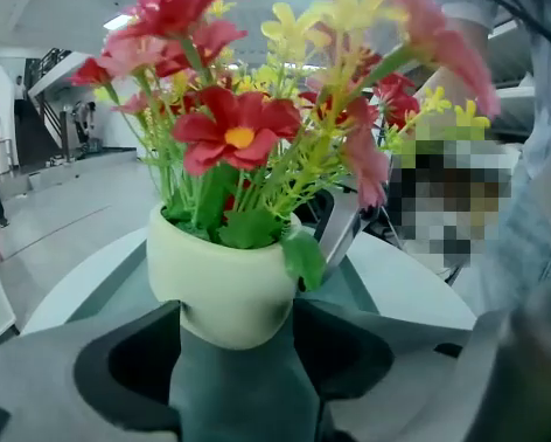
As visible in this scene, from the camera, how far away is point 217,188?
0.096 meters

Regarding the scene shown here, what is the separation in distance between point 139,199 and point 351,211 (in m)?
2.365

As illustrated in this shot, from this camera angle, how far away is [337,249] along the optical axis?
128 mm

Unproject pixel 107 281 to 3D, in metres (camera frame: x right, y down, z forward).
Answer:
(-0.151, 0.059, 0.114)

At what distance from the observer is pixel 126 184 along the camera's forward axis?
2101 millimetres

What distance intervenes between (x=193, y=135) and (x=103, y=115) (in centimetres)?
575.5

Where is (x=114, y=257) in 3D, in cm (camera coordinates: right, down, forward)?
(-17.4, 4.3, 14.3)

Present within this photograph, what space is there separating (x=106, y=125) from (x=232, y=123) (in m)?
5.662

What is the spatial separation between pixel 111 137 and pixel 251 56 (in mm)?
4105

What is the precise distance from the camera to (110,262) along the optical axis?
0.443 feet

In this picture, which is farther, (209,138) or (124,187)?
(124,187)

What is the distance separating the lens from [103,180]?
2044 mm

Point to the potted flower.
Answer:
(222, 287)

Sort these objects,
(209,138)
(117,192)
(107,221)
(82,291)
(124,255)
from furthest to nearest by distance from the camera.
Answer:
(117,192) → (107,221) → (124,255) → (82,291) → (209,138)

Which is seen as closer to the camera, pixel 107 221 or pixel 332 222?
pixel 332 222

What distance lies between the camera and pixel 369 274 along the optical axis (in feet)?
0.723

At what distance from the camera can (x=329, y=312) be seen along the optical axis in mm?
70

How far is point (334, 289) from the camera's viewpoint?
0.603ft
